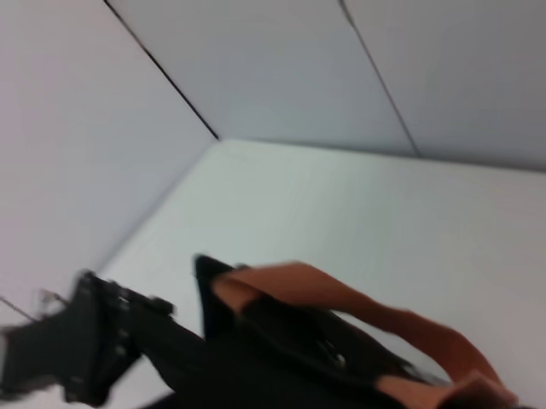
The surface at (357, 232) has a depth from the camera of 56.5 centimeters.
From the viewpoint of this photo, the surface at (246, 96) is 74.5 centimeters away.
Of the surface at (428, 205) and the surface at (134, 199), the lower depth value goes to the surface at (428, 205).
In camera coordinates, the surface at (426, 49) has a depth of 46.4 centimeters.
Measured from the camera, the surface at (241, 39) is 63.4 centimeters away.
